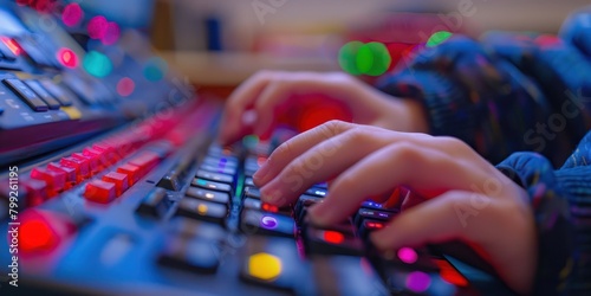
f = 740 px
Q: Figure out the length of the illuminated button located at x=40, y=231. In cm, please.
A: 2 centimetres
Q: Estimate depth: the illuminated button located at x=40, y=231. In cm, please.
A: 20 centimetres
